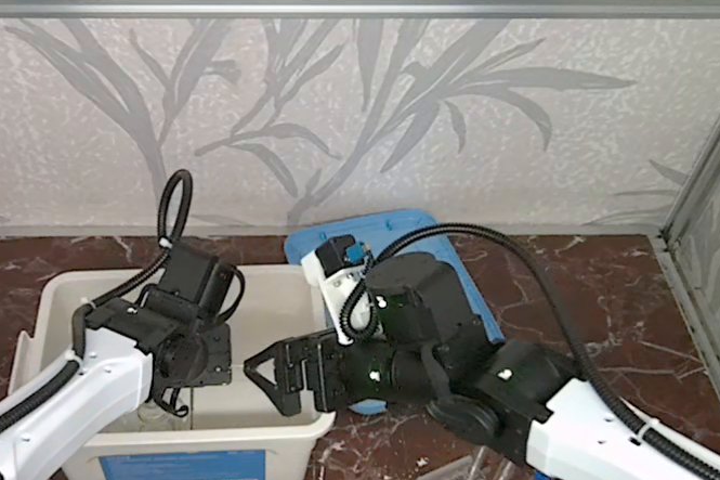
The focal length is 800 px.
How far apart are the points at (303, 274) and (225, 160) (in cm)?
50.4
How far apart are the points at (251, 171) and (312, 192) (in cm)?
10.1
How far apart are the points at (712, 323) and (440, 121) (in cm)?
51.0
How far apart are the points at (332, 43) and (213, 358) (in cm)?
47.1
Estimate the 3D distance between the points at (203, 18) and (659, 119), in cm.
66.1
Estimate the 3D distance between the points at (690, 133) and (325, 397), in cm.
80.4
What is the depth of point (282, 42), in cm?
104.0
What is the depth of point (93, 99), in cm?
109.8
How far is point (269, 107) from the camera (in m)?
1.117
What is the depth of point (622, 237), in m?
1.272
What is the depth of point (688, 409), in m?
1.045
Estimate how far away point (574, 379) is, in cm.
55.7
